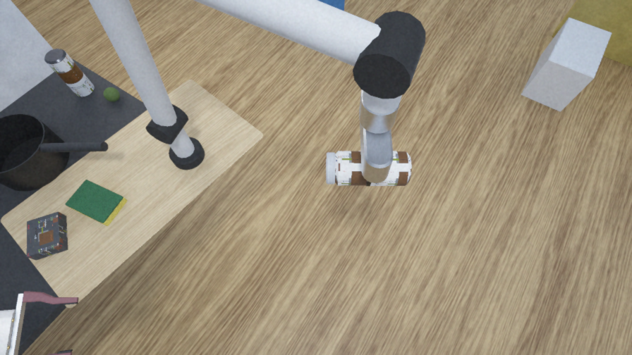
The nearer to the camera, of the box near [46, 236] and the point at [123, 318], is the box near [46, 236].
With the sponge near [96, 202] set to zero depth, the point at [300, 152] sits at 88 centimeters.
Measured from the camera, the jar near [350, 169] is 57 centimeters away.
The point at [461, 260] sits 144 centimeters from the camera.
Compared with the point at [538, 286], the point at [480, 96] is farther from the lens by 45 centimeters.
